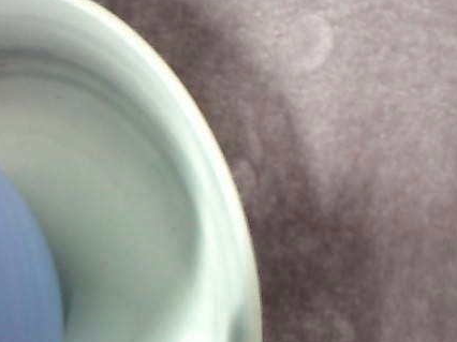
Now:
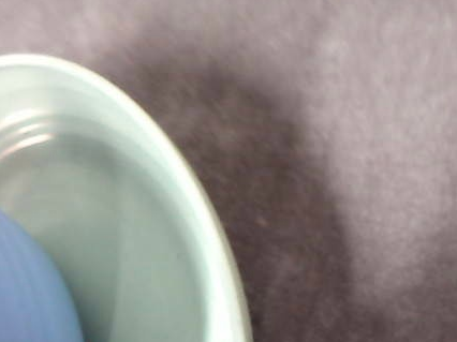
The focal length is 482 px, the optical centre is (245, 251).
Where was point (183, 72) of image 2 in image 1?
out of view
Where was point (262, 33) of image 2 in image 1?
out of view
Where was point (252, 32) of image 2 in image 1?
out of view
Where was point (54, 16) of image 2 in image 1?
out of view
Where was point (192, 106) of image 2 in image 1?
out of view
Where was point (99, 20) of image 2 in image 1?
out of view
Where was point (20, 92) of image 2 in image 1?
out of view
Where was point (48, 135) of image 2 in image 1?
out of view
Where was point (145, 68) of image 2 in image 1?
out of view
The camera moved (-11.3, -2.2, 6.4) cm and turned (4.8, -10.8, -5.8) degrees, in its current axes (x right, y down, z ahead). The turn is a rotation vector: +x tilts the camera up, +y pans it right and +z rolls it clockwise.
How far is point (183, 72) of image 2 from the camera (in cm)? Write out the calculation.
Match in image 1: out of view, so can't triangulate
Depth ~ 18.1 cm
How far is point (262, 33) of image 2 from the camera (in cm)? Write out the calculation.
Match in image 1: out of view, so can't triangulate
Depth ~ 16.6 cm
